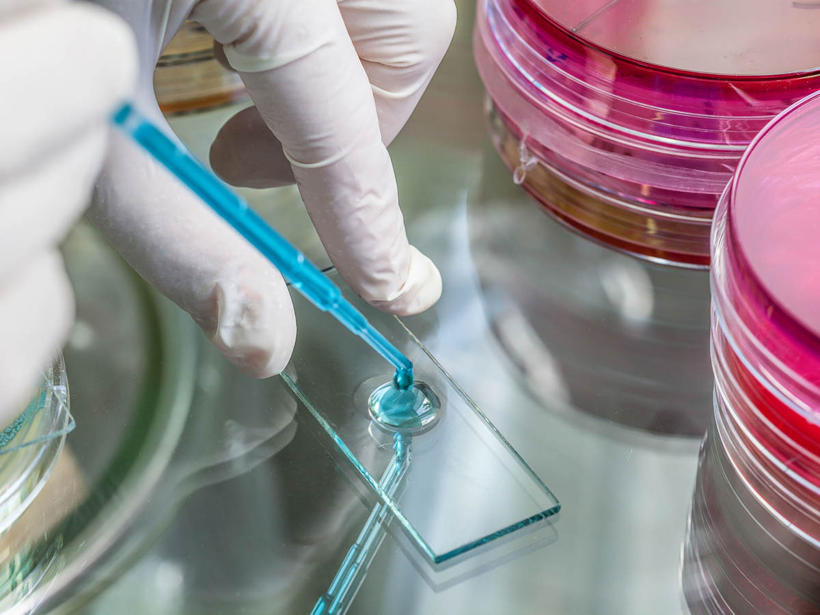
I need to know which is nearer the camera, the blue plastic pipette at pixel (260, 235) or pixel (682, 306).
The blue plastic pipette at pixel (260, 235) is nearer.

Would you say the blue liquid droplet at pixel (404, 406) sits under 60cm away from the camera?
Yes.

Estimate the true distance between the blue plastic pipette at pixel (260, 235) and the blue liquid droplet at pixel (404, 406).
I'd say 6.0cm.

